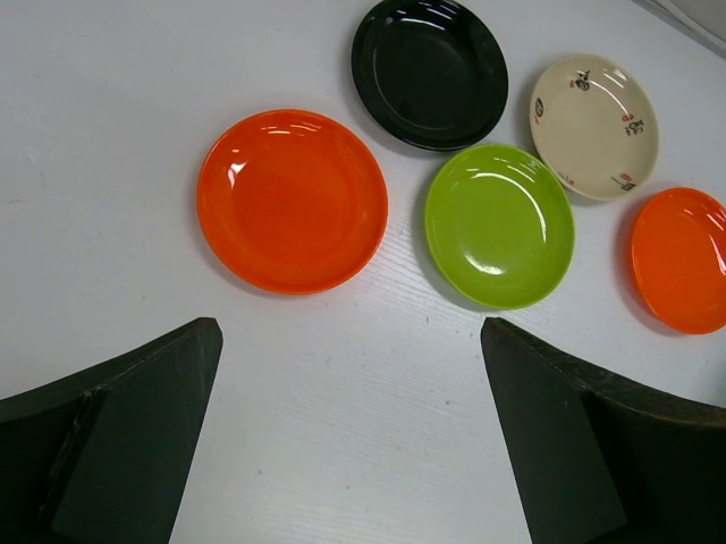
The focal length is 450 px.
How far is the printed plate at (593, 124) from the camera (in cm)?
45.0
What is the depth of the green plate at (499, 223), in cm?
41.2
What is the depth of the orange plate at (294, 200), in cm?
35.6
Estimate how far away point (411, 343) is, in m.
0.38
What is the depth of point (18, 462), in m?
0.07
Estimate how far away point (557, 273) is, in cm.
40.9
